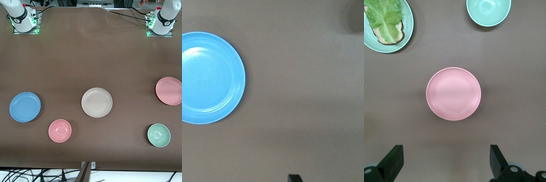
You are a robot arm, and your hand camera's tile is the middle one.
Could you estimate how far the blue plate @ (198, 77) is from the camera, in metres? 0.504
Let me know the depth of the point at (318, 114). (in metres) 0.565
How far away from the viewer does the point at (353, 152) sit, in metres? 0.594
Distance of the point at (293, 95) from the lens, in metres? 0.548
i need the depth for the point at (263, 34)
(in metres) 0.517
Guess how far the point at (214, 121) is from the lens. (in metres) 0.506
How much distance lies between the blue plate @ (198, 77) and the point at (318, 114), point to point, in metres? 0.284
